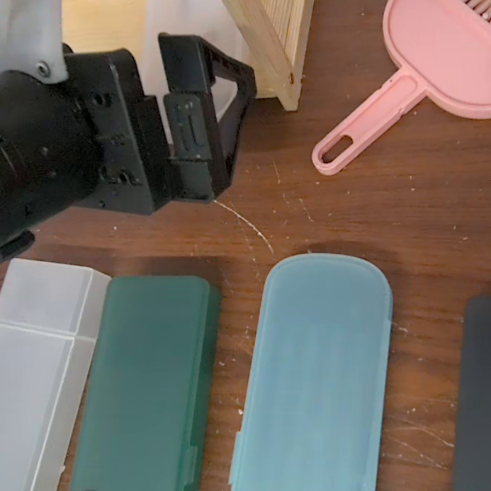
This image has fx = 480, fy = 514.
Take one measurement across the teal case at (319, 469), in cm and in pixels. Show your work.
Real span ≈ 7.7 cm
Edges: (233, 460), (375, 475)
Span in the image = √((375 - 233)² + (475 - 460)²) = 143 px
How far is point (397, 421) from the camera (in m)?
0.255
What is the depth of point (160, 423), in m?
0.273
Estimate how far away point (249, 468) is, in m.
0.257
